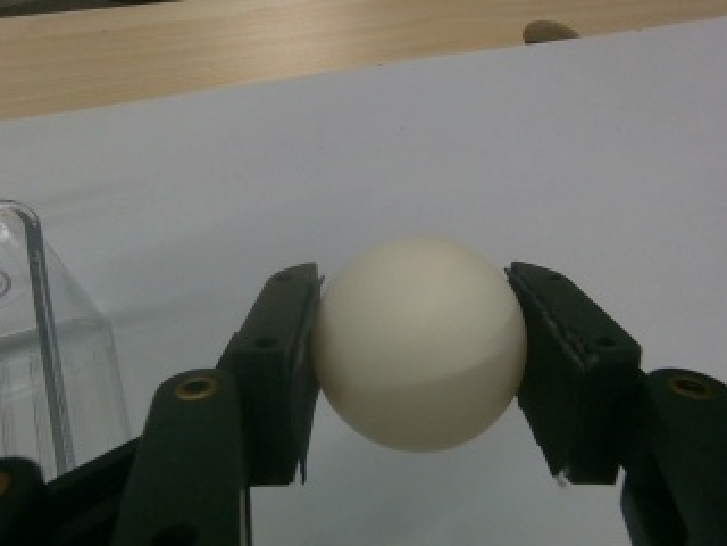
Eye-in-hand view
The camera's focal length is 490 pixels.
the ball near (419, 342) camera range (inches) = 3
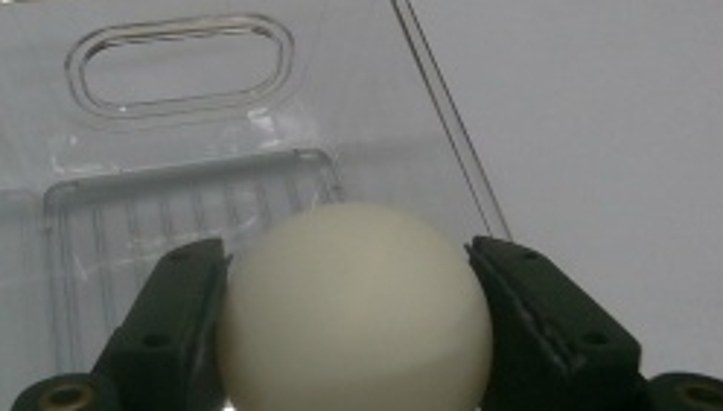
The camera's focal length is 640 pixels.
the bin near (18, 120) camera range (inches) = 6
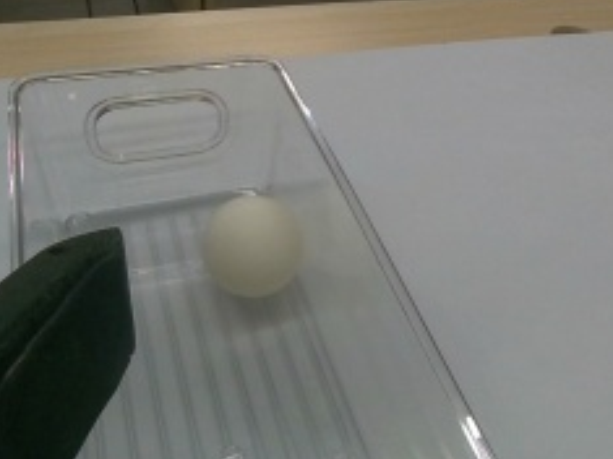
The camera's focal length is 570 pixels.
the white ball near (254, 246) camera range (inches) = 9
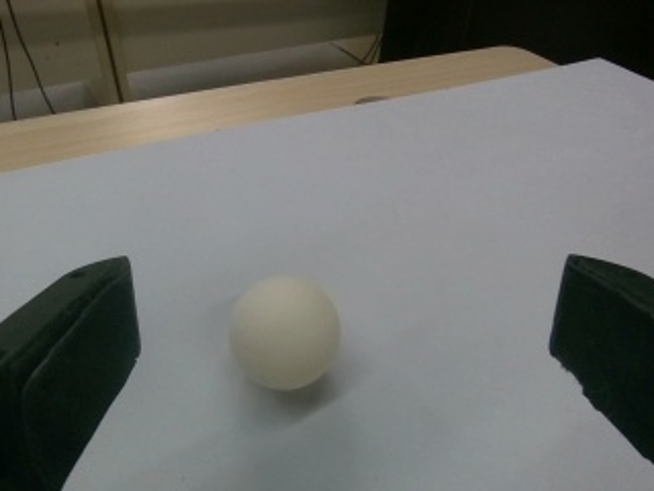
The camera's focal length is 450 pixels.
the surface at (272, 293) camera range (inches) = 6
